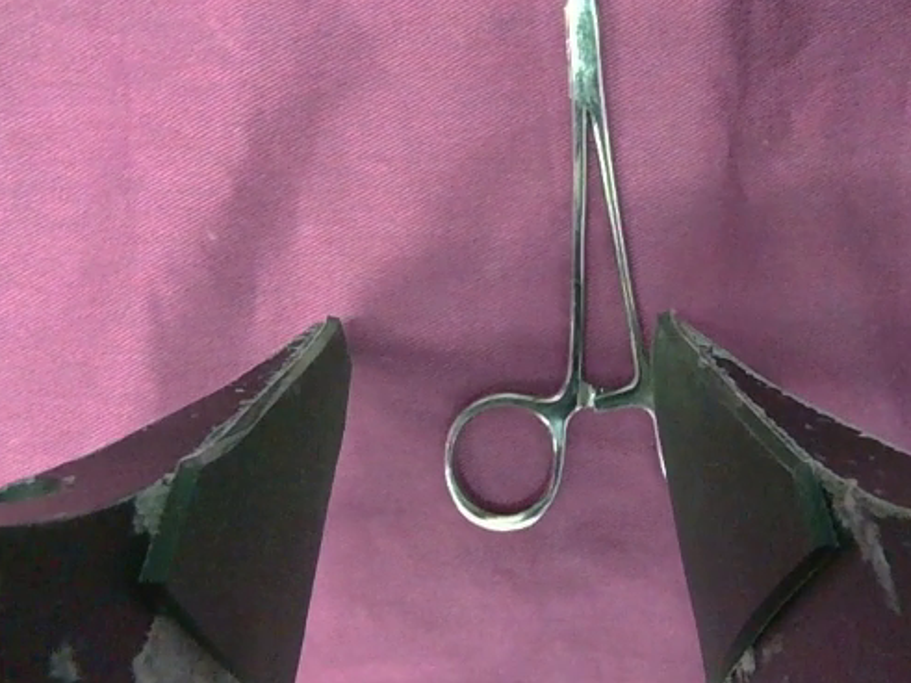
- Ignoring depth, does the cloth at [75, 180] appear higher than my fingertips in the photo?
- Yes.
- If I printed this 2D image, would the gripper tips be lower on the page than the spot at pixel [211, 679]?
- No.
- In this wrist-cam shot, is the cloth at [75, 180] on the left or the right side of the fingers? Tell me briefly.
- The cloth at [75, 180] is positioned to the gripper's left.
